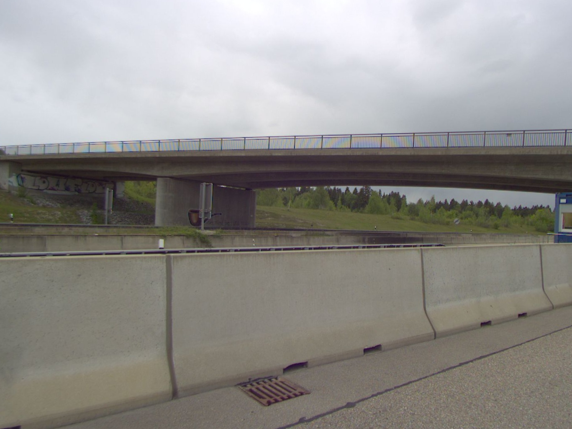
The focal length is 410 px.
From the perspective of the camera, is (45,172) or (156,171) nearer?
(156,171)

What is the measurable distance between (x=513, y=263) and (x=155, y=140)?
40.1 metres

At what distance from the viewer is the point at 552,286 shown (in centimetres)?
769

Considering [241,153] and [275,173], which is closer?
[241,153]

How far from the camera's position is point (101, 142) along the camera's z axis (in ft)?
149

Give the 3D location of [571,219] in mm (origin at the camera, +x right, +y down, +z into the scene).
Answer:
(14177, 254, 20017)

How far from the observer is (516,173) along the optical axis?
3029 cm

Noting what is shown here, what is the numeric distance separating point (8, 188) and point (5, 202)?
7258 millimetres

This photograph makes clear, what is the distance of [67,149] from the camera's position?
4820 cm

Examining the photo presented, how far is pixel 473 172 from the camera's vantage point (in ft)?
103

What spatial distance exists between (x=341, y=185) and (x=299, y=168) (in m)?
11.1

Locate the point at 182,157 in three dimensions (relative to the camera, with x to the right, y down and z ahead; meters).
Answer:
(-10.34, -5.44, 41.71)

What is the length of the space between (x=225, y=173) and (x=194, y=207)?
661 centimetres

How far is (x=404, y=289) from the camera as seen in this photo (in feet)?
17.5

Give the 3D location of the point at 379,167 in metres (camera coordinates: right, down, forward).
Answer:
(7.87, -3.83, 34.52)

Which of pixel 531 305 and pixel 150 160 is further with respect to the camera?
pixel 150 160

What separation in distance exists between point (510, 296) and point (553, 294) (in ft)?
4.95

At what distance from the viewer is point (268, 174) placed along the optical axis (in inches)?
1760

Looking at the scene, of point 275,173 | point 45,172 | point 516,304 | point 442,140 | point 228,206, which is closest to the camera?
point 516,304

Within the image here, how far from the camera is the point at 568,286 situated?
8.10 m

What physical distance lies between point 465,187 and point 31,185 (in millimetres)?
53376

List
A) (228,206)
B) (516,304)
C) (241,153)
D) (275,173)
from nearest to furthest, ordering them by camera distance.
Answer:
(516,304), (241,153), (275,173), (228,206)

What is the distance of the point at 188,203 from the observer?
150 ft
